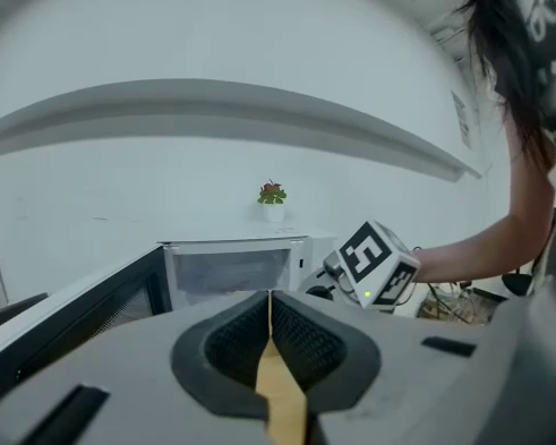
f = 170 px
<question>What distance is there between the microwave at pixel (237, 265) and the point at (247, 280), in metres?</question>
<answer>0.092 m</answer>
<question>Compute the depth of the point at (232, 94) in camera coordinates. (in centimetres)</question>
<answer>52.9 cm</answer>
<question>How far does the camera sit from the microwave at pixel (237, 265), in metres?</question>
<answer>0.672 m</answer>
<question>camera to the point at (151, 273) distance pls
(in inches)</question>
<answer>10.6 in</answer>
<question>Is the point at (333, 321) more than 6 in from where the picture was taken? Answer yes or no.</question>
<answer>No</answer>
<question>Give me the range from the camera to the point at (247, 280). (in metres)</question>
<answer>0.605 m</answer>
